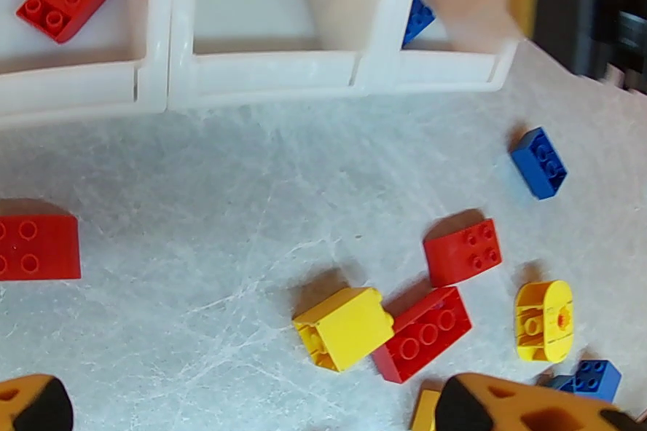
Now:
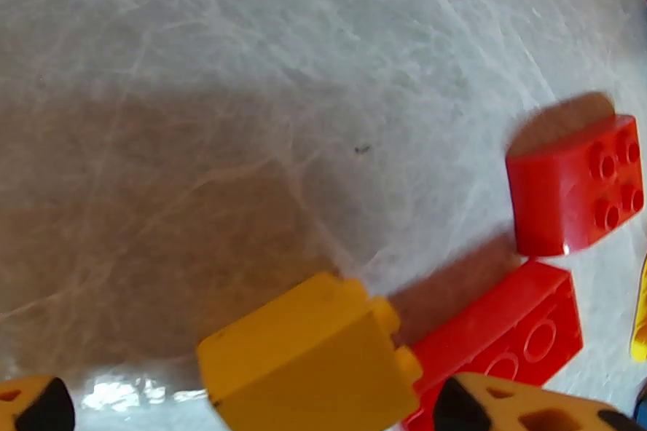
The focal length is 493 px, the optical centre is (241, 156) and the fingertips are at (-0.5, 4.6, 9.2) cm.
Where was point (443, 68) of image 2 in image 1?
[392, 201]
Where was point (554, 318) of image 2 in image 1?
[451, 309]
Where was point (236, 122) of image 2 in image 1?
[309, 224]
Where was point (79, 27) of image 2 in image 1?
[245, 178]
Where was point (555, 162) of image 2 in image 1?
[446, 240]
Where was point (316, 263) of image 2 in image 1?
[342, 284]
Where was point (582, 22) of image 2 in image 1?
[464, 174]
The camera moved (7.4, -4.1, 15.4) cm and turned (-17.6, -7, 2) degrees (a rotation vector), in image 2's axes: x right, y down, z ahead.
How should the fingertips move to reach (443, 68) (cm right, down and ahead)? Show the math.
Match in image 1: (392, 201)
Lens distortion: too large to triangulate
Depth by eye ≈ 12.6 cm
Right of the camera ≈ 5.6 cm
Down from the camera ≈ -2.5 cm
Offset = (right, down, depth) − fingertips = (5.6, -2.5, 12.6) − (-0.5, 4.6, 9.2) = (6.1, -7.1, 3.4) cm
Would the fingertips close on that exact spot? no
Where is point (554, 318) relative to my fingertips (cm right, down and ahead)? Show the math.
Match in image 1: (451, 309)
Lens distortion: small
Without the rotation = (451, 309) rotated by (17.6, 7, -2) degrees = (518, 149)
Shift in y = 149 − 318 = -169 px
Pixels from centre = 149 − 156 = -7 px
Depth = (focal length × move down − pixels from centre × move ahead) ÷ shift = (493 × (-4.1) − (-7) × 15.4) ÷ (-169) = (-2021.3 − (-107.8)) ÷ (-169) = -1913.5 ÷ (-169) = 11.3 cm
Right of the camera ≈ 9.0 cm
Down from the camera ≈ 4.7 cm
Offset = (right, down, depth) − fingertips = (9.0, 4.7, 11.3) − (-0.5, 4.6, 9.2) = (9.5, 0.1, 2.1) cm
Would the fingertips close on that exact spot? no
